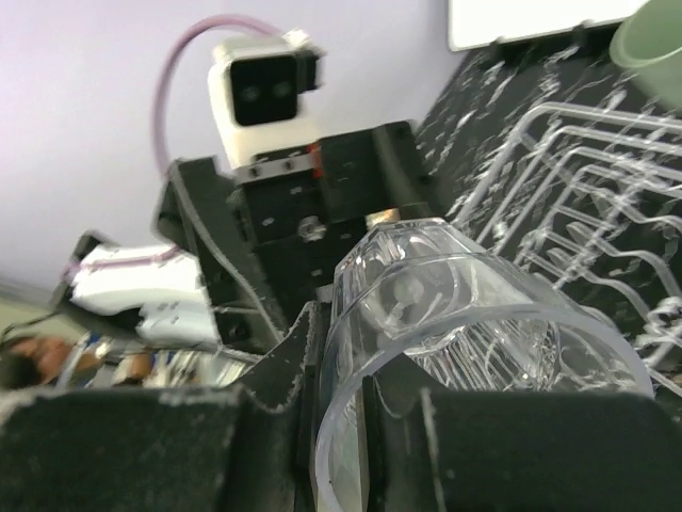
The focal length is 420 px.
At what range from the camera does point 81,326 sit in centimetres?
45.1

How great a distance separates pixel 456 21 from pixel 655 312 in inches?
22.27

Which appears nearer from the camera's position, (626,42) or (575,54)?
(626,42)

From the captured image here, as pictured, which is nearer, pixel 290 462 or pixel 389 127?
pixel 290 462

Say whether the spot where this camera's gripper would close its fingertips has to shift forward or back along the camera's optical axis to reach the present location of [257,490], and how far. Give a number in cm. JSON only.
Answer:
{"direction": "back", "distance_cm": 10.0}

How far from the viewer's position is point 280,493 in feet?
0.199

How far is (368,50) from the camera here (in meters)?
0.728

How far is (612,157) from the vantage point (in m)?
0.448

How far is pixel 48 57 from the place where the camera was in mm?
594

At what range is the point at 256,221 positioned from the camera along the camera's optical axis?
220 mm

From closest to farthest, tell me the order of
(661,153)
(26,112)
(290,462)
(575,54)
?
1. (290,462)
2. (661,153)
3. (575,54)
4. (26,112)

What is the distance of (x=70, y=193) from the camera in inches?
26.83

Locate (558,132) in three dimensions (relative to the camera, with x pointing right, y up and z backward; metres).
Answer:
(0.267, 0.160, -0.518)

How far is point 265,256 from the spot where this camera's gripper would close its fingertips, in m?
0.085

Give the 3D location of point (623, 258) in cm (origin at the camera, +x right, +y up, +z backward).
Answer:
(27.0, 0.2, -40.0)

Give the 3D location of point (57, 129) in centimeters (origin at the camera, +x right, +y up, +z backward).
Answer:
(-44.5, 20.2, -63.6)

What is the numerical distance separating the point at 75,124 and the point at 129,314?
359 millimetres

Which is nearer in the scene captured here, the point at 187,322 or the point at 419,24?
the point at 187,322

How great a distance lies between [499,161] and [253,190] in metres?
0.459

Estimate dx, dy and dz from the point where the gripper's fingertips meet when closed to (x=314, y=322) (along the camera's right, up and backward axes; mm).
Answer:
(-7, 1, 28)

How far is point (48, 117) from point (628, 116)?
2.570ft

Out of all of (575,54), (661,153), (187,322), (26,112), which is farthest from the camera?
(26,112)

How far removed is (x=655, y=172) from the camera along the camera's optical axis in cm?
40.5

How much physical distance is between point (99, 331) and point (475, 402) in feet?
1.728

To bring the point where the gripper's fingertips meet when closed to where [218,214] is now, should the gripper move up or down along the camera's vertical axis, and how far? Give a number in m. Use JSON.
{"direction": "up", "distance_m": 0.042}

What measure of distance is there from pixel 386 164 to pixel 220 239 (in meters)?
0.100

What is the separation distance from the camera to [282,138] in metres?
0.242
